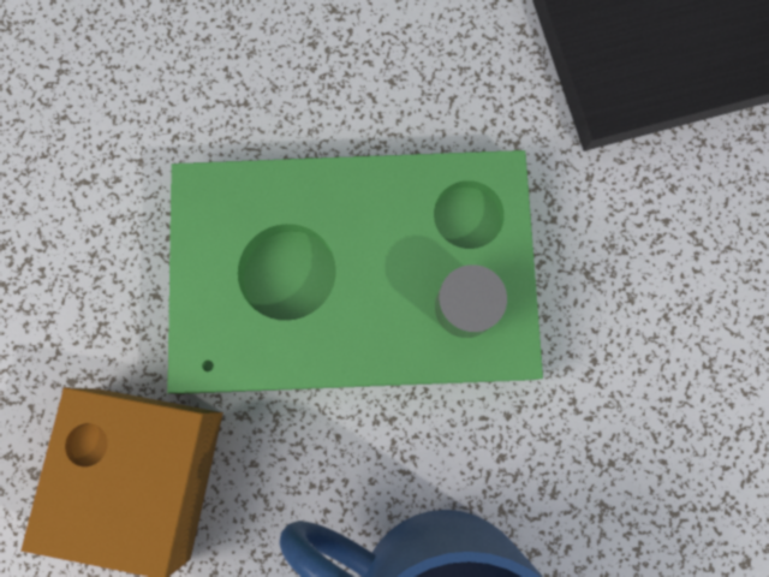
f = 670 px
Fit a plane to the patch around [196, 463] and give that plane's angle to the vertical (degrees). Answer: 1
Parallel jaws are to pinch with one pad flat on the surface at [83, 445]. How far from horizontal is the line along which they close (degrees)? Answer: 90
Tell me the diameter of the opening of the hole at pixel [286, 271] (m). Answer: 0.04
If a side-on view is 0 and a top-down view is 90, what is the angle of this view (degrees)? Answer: 80
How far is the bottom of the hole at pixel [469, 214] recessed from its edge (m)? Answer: 0.01
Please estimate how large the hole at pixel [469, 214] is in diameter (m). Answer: 0.03
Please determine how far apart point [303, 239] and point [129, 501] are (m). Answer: 0.13
